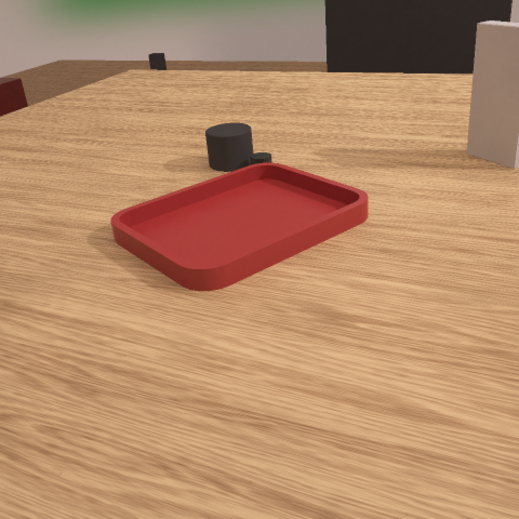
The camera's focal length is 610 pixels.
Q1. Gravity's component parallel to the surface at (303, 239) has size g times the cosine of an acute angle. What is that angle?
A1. approximately 0 deg

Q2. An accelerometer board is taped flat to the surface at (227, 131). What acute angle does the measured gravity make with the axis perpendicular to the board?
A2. approximately 1 deg

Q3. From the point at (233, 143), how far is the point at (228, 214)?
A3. approximately 12 cm

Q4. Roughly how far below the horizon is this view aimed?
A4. approximately 28 deg

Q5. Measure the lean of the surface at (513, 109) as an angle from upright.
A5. approximately 0 deg

